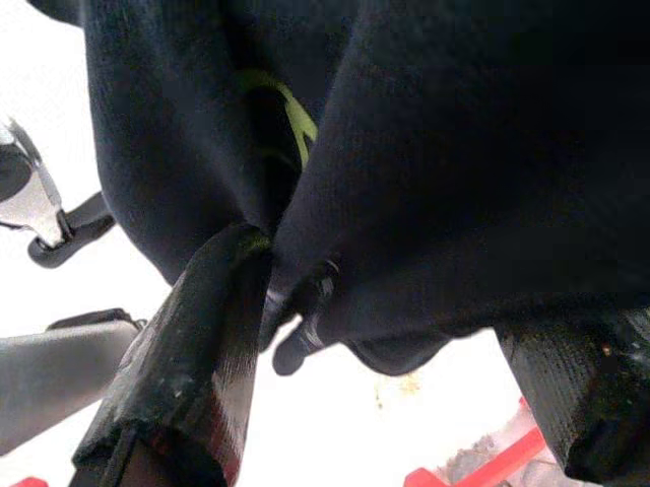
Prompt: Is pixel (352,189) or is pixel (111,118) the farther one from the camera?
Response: pixel (111,118)

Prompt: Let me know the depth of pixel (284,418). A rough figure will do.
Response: 71 cm

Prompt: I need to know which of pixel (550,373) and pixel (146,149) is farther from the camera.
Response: pixel (146,149)

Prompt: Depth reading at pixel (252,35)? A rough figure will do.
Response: 8 cm

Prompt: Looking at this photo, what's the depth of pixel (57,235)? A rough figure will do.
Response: 59 cm

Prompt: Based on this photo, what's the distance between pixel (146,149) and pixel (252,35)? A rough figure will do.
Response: 4 cm

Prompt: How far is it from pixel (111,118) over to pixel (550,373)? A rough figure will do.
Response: 10 cm

